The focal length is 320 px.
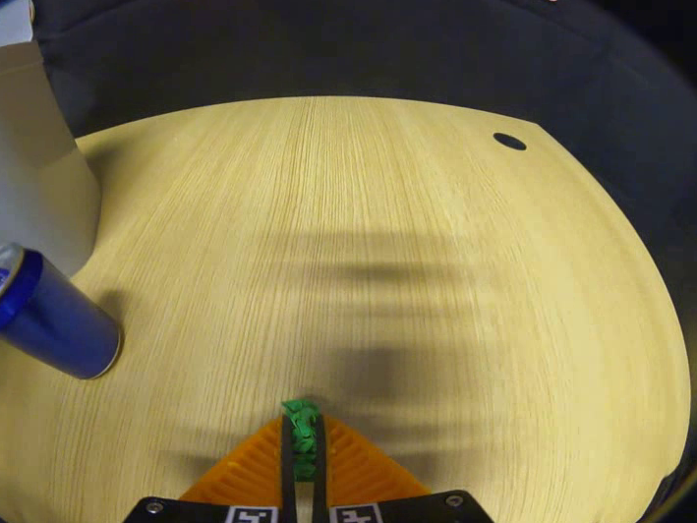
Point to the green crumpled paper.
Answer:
(304, 432)

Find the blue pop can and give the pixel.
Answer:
(49, 319)

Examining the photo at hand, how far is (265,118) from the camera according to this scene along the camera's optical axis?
430mm

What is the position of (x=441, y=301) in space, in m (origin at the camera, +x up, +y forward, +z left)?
(-0.030, 0.218, -0.067)

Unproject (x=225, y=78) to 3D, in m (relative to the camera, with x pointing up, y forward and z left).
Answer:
(0.381, 0.448, 0.195)

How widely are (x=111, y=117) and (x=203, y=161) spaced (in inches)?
13.79

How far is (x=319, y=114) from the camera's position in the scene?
0.435 meters

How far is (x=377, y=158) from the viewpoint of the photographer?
35.0 centimetres

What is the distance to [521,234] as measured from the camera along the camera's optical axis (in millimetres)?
274

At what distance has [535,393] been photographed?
17.3 centimetres

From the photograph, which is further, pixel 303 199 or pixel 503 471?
pixel 303 199

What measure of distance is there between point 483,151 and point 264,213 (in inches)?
12.08

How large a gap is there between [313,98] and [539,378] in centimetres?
53.8

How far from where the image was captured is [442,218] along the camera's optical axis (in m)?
0.279

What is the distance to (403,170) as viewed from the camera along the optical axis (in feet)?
1.095

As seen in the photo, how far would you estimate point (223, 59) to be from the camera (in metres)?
0.408

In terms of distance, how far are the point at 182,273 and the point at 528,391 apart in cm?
27.5

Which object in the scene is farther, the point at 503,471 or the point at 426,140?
the point at 426,140

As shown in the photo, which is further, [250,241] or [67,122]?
[67,122]

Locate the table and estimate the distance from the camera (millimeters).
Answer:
[348, 226], 265 millimeters
